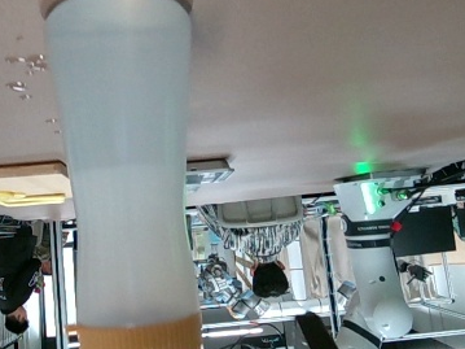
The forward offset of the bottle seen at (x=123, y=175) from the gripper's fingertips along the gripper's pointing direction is 5.2 cm.
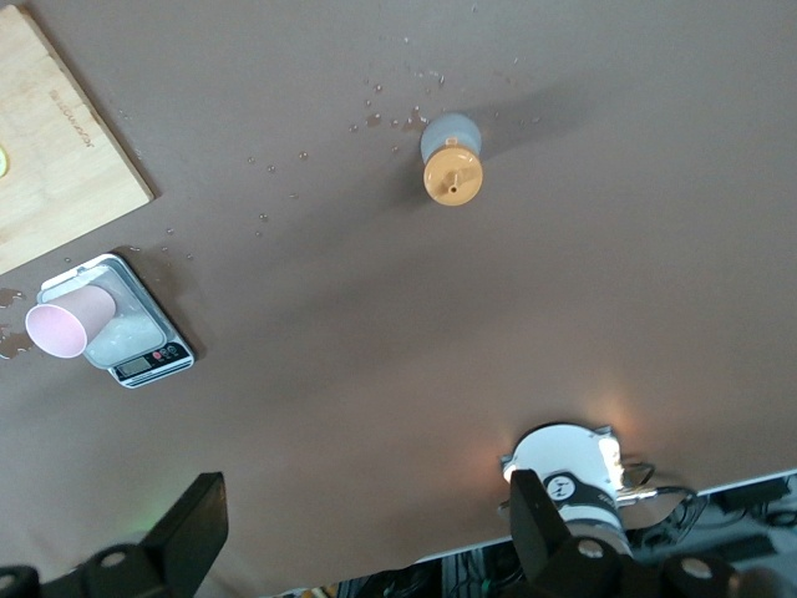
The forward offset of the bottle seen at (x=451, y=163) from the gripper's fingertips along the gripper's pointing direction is 28.5 cm.
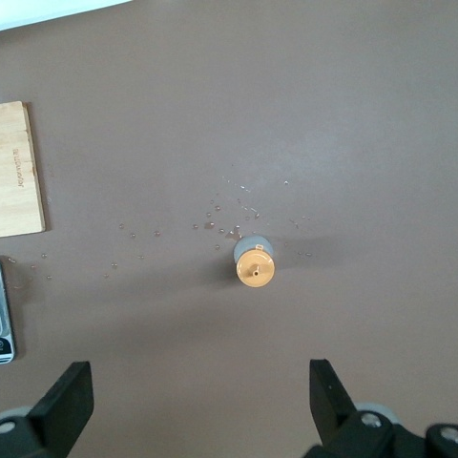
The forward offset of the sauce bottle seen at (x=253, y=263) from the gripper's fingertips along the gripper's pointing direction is 34.9 cm.
